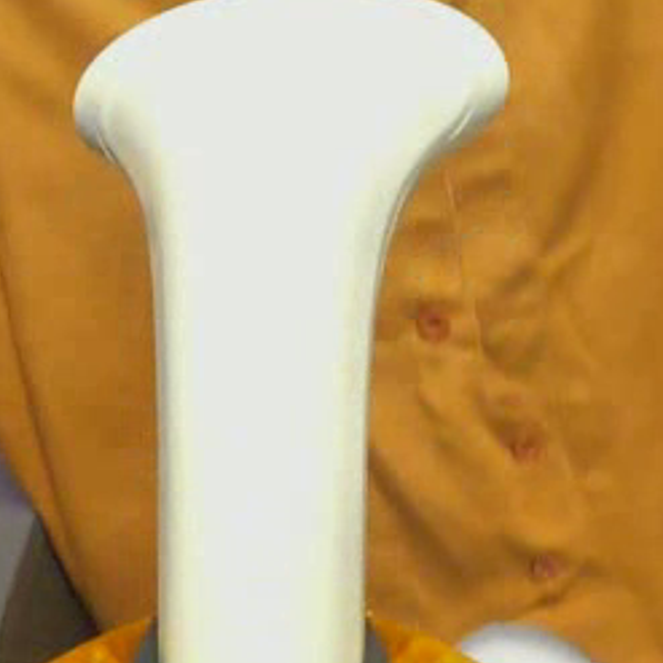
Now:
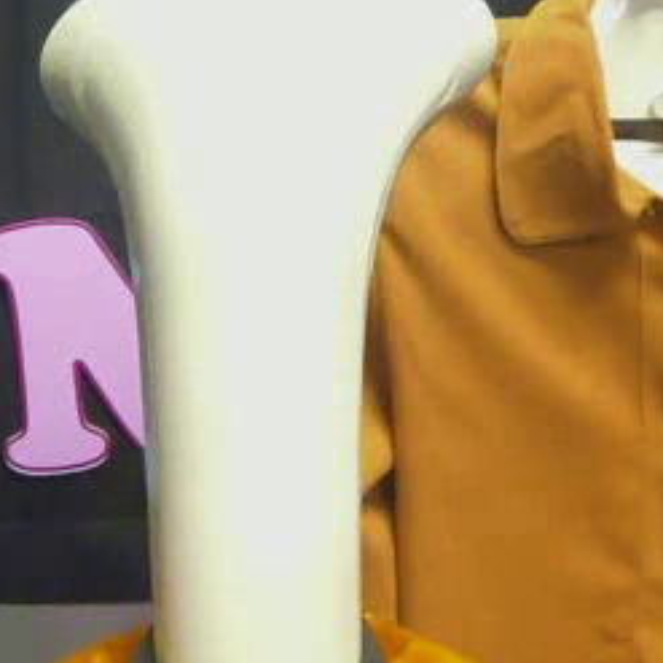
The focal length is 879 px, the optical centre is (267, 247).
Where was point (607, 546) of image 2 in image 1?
hidden
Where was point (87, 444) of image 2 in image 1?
out of view
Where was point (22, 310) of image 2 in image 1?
out of view
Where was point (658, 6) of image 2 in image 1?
out of view
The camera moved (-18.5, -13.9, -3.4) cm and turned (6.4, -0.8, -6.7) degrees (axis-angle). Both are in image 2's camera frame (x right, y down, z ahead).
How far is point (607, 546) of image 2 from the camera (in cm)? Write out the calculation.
Match in image 1: hidden, so can't triangulate
Depth ≈ 42.4 cm
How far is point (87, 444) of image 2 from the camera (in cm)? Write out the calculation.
Match in image 1: out of view, so can't triangulate
Depth ≈ 92.9 cm
